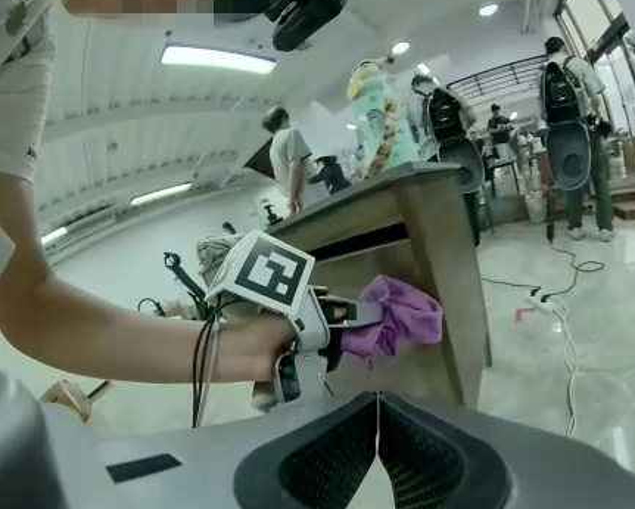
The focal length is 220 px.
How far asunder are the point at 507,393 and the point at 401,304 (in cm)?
67.0

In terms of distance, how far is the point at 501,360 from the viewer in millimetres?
601

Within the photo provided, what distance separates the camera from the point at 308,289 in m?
0.202

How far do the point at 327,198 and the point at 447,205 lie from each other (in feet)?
0.739

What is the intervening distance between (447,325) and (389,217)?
174 mm

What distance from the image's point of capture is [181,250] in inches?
190.41

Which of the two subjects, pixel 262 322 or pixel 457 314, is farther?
pixel 457 314

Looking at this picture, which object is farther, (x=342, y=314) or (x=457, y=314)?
(x=457, y=314)

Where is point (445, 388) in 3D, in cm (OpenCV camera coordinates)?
(21.8, 23.9, 30.7)

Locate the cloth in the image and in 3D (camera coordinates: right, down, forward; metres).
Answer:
[395, 317], at (0.098, 0.081, 0.264)

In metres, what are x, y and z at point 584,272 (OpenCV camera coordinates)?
(1.490, 0.047, 0.701)

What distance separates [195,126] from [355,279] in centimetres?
397.4

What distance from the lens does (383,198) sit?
0.882 feet

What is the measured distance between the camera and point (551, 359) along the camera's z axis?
0.461m

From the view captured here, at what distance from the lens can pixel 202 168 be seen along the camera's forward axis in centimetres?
420.1

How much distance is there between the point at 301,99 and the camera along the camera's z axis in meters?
3.310

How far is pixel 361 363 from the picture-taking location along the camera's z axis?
0.426 metres

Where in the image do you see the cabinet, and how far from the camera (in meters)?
(411, 254), 0.270 meters

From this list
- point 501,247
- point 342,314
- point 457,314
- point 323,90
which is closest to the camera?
point 342,314
